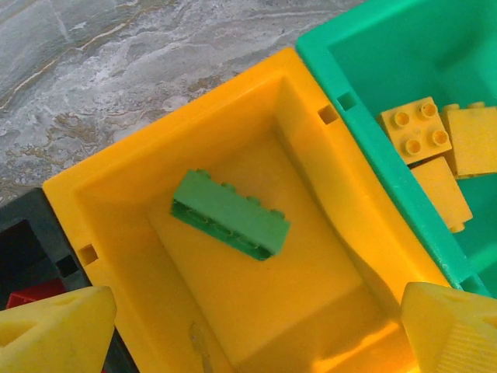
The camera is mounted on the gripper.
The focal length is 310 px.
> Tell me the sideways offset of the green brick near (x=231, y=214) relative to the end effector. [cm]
left 1.3 cm
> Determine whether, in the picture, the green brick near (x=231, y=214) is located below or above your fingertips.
above
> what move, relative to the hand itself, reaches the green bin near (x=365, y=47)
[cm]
right 5.5 cm, up 7.0 cm and forward 10.0 cm
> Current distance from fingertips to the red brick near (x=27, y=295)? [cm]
12.8 cm
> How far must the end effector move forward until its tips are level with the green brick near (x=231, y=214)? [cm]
7.0 cm
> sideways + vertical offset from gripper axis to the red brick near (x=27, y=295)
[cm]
left 11.3 cm and down 4.2 cm
